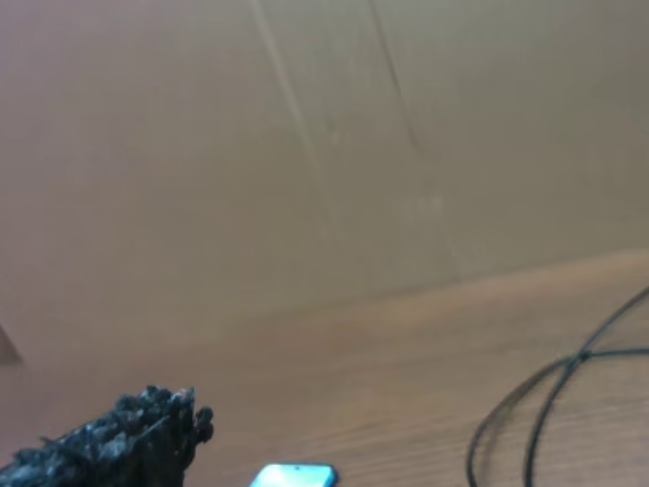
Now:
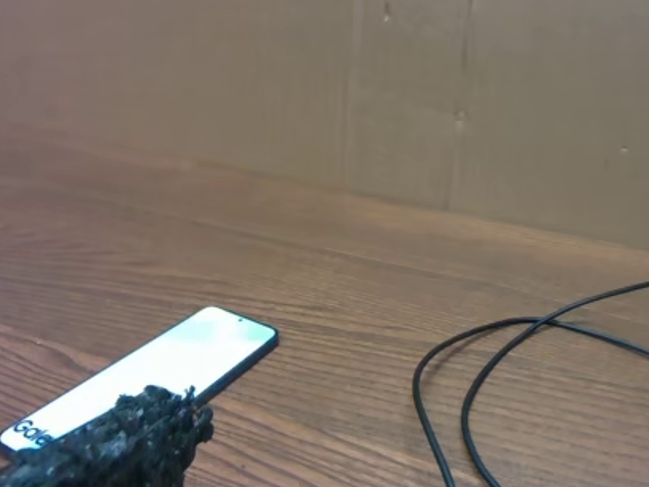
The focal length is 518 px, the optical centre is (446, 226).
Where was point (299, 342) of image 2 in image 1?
[358, 469]
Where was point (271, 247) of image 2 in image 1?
[308, 383]
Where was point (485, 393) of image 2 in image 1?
[542, 453]
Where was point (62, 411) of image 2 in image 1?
out of view
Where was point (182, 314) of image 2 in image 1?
[243, 484]
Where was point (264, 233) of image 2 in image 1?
[299, 371]
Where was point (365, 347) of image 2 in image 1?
[418, 450]
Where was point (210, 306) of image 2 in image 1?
[267, 465]
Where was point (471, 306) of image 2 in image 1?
[505, 368]
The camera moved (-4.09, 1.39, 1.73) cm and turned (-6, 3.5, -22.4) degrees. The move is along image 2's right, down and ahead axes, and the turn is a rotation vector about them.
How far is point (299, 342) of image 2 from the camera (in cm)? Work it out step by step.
Match in image 1: (358, 469)
Lens distortion: small
Without the rotation = (358, 469) rotated by (6, -3.5, 22.4) degrees = (255, 355)
Disparity in x = 255 - 299 = -44 px
Pixels from centre = 255 - 446 = -191 px
Depth = (focal length · move right - pixels from centre · move ahead) / disparity = (518 · (-4.09) - (-191) · 1.73) / (-44) = (-2118.62 - (-330.43)) / (-44) = -1788.19 / (-44) = 40.6 cm
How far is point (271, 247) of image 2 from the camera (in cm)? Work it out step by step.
Match in image 1: (308, 383)
Lens distortion: small
Without the rotation = (308, 383) rotated by (6, -3.5, 22.4) degrees = (238, 259)
Disparity in x = 238 - 271 = -33 px
Pixels from centre = 238 - 446 = -208 px
Depth = (focal length · move right - pixels from centre · move ahead) / disparity = (518 · (-4.09) - (-208) · 1.73) / (-33) = (-2118.62 - (-359.84)) / (-33) = -1758.78 / (-33) = 53.3 cm
